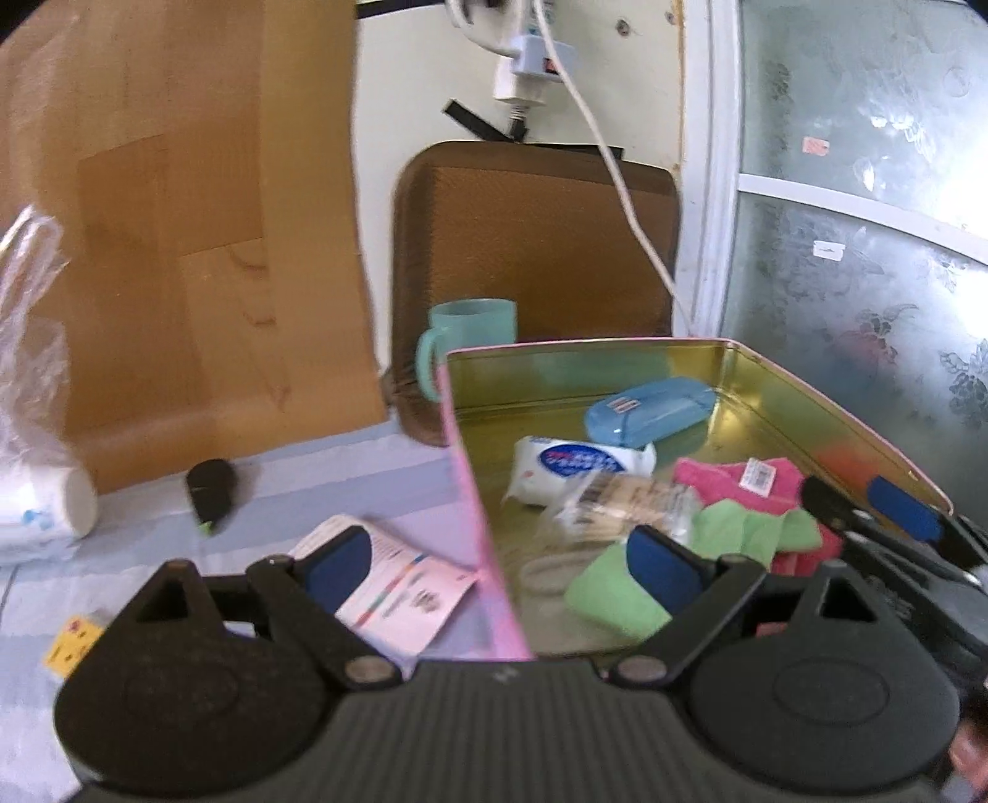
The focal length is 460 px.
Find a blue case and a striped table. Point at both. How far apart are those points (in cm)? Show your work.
Blue case: pixel (649, 411), depth ≈ 37.6 cm
Striped table: pixel (322, 482), depth ≈ 34.2 cm
Offset in the image plane ≈ 27.3 cm
Depth offset = 37.6 - 34.2 = 3.4 cm
Total distance = √(offset in the image plane² + depth offset²) = √(27.3² + 3.4²) = 27.5 cm
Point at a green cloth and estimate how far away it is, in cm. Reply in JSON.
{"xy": [618, 596], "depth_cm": 20.5}
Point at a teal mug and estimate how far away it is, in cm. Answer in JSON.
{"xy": [473, 340], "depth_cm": 40.3}
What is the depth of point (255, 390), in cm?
40.7
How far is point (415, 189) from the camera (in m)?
0.374
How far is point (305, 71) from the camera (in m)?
0.285
